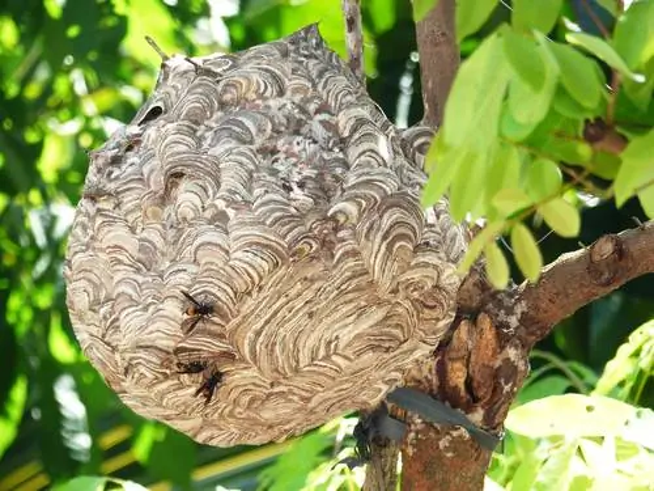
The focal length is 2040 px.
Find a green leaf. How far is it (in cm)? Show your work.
Location: (570, 417)
Edges: (506, 419), (635, 414)
Span in pixels = sqrt((635 - 506)**2 + (419 - 414)**2) = 129 px
Actual span ~ 10.4 cm
Depth = focal length * actual span / span in pixels = 2040 * 10.4 / 129 = 164.5 cm
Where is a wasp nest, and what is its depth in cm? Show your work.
Location: (258, 246)
Edges: (187, 431), (332, 54)
Span in pixels = sqrt((332 - 187)**2 + (431 - 54)**2) = 404 px
Actual span ~ 29.7 cm
Depth = focal length * actual span / span in pixels = 2040 * 29.7 / 404 = 150.0 cm
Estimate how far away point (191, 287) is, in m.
1.46
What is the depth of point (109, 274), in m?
1.53
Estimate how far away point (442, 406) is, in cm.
161.0
